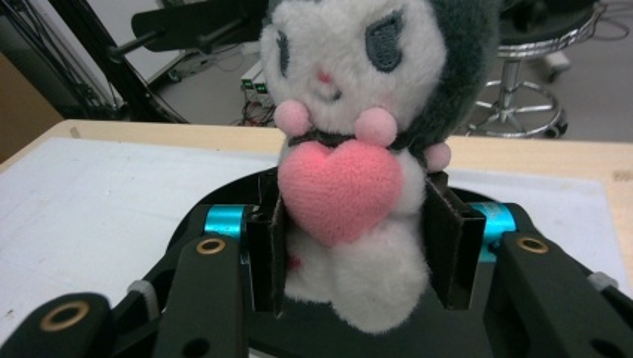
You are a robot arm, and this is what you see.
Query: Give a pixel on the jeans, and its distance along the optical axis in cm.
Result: Not found.
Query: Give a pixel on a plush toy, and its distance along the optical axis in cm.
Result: (359, 140), 8.0 cm
